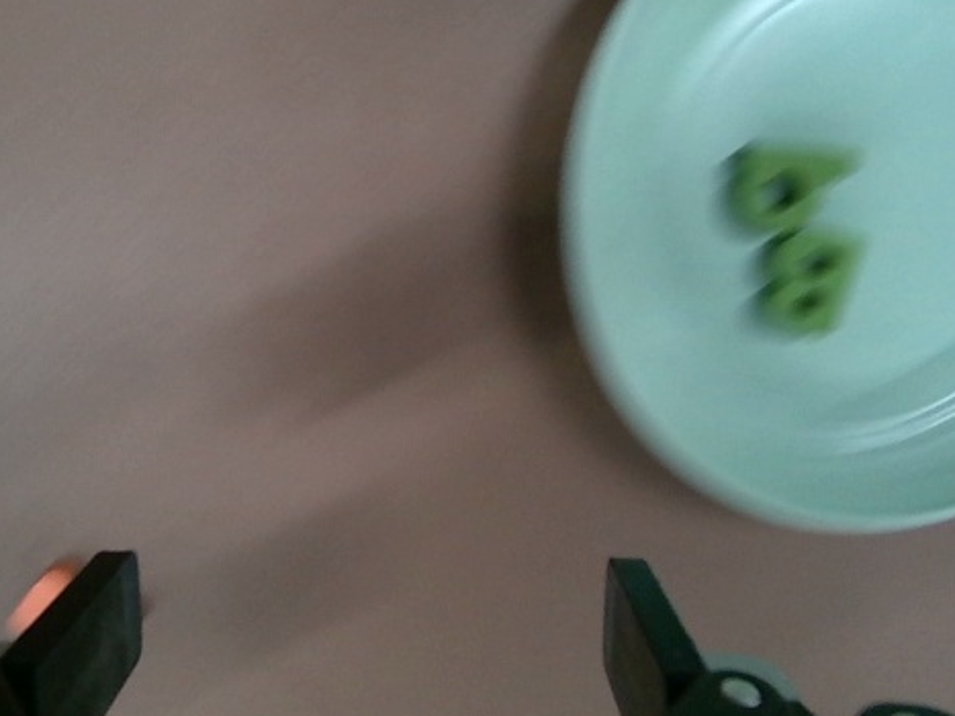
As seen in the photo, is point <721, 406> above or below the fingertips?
above
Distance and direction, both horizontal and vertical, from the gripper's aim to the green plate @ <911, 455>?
right by 16 cm; up by 1 cm
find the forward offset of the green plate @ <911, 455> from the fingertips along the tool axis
8 cm
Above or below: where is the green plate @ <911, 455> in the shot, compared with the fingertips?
above
